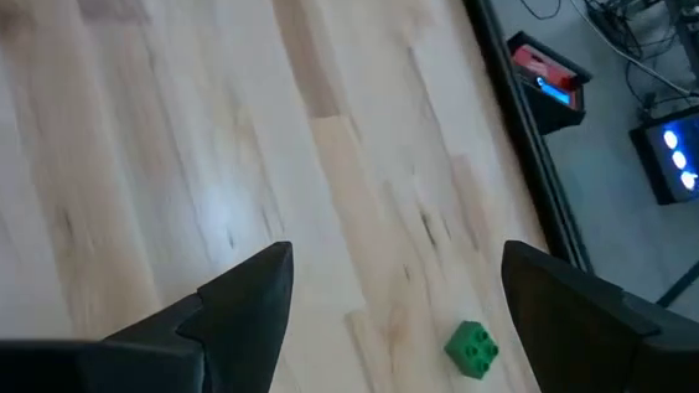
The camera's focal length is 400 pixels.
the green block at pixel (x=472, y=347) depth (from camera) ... 317 mm
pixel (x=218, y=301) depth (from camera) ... 73 mm
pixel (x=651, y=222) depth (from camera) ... 2275 mm
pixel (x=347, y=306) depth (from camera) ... 298 mm
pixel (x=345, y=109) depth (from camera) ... 333 mm
